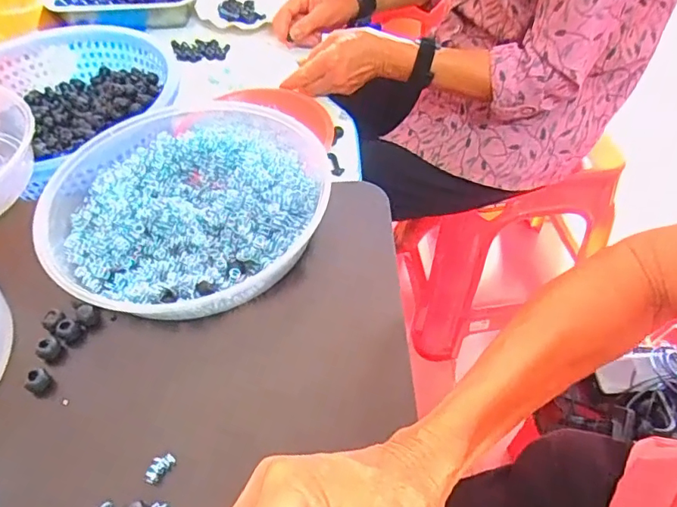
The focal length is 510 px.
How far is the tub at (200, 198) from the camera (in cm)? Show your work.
Edges: (35, 207), (327, 205)
Real size ≈ 24.3 cm
Size in the image = √((327 − 35)² + (207 − 205)²) = 292 px
Depth = focal length × real size ÷ size in the image = 510 × 24.3 ÷ 292 = 42.4 cm
